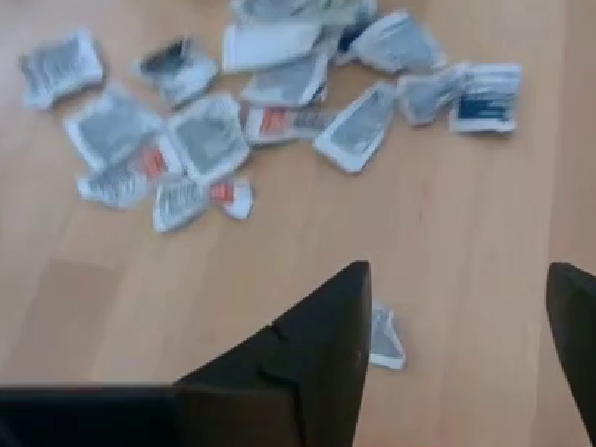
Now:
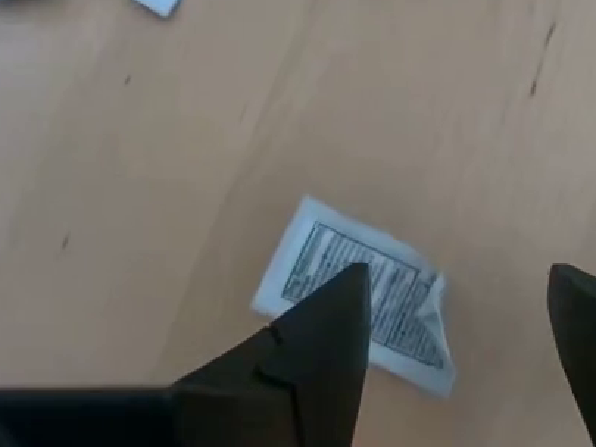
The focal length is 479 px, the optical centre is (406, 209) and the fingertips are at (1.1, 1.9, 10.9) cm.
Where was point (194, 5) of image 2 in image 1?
[257, 211]
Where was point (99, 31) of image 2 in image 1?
[214, 233]
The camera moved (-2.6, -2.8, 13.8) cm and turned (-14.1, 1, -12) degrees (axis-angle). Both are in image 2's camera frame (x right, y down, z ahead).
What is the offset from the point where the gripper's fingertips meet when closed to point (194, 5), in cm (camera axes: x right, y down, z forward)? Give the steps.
In image 1: (257, 211)
Lens distortion: small
Without the rotation = (257, 211) rotated by (14.1, -1, 12) degrees = (258, 57)
Disparity in x = 258 - 194 = 64 px
Pixels from centre = 258 - 406 = -148 px
Depth = (focal length · move right - pixels from centre · move ahead) / disparity = (479 · (-2.6) - (-148) · 13.8) / 64 = (-1245.4 - (-2042.4)) / 64 = 797 / 64 = 12.5 cm
Right of the camera = (x - centre x) · depth / focal length = (194 - 406) · 12.5 / 479 = -5.5 cm
Down from the camera = (y - centre y) · depth / focal length = (5 - 209) · 12.5 / 479 = -5.3 cm
From the fingertips = (right, down, depth) - fingertips = (-5.5, -5.3, 12.5) - (1.1, 1.9, 10.9) = (-6.6, -7.2, 1.6) cm
Between the fingers? no
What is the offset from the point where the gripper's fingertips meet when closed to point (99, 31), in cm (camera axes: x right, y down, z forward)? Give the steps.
In image 1: (214, 233)
Lens distortion: small
Without the rotation = (214, 233) rotated by (14.1, -1, 12) degrees = (210, 71)
Disparity in x = 210 - 99 = 111 px
Pixels from centre = 210 - 406 = -196 px
Depth = (focal length · move right - pixels from centre · move ahead) / disparity = (479 · (-2.6) - (-196) · 13.8) / 111 = (-1245.4 - (-2704.8)) / 111 = 1459.4 / 111 = 13.1 cm
Right of the camera = (x - centre x) · depth / focal length = (99 - 406) · 13.1 / 479 = -8.4 cm
Down from the camera = (y - centre y) · depth / focal length = (31 - 209) · 13.1 / 479 = -4.9 cm
From the fingertips = (right, down, depth) - fingertips = (-8.4, -4.9, 13.1) - (1.1, 1.9, 10.9) = (-9.5, -6.8, 2.2) cm
Between the fingers? no
